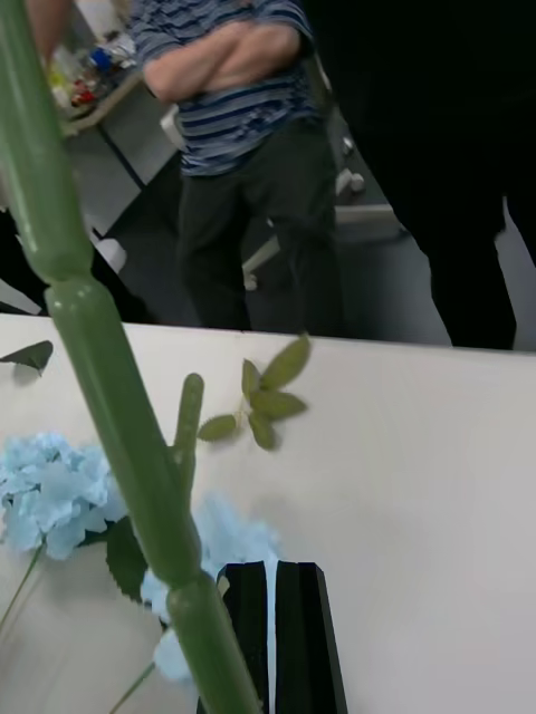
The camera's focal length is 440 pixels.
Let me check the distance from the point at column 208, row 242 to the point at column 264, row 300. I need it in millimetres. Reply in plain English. A straight line from the point at column 208, row 242 to the point at column 264, row 300 would be 492 mm long.
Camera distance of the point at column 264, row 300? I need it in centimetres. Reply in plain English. The distance between the lens and the point at column 264, row 300 is 174.1 cm.
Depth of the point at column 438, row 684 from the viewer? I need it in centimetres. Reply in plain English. The depth of the point at column 438, row 684 is 27.4 cm.
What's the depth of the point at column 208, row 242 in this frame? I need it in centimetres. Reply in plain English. The point at column 208, row 242 lies at roughly 129.2 cm from the camera.
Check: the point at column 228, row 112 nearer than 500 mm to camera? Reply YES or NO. NO
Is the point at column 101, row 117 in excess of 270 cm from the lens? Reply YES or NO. NO
